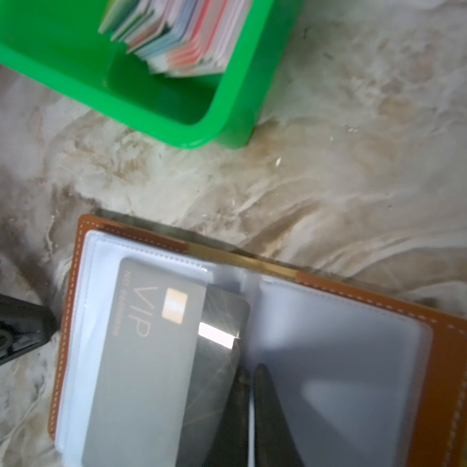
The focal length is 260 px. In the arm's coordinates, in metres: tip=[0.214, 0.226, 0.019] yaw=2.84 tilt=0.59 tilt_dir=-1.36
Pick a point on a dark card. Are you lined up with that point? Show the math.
Dark card: pixel (162, 352)
Spot straight below the gripper: (259, 373)
Gap right in the image: about -0.033 m
Gap up in the image: about 0.009 m
Image right, in the arm's axes = (cos(yaw), sin(yaw)) = (cos(2.84), sin(2.84)) = (-0.955, 0.297)
Image up, in the arm's axes = (-sin(yaw), cos(yaw)) = (-0.297, -0.955)
Move = gap right * image right + gap up * image up = -0.033 * (-0.955, 0.297) + 0.009 * (-0.297, -0.955) = (0.029, -0.018) m
New position = tip + move = (0.214, 0.226) + (0.029, -0.018) = (0.243, 0.208) m
Distance to move = sqrt(0.029^2 + (-0.018)^2) = 0.034 m
Lined up (within 0.02 m)? 0.034 >= 0.02, so no
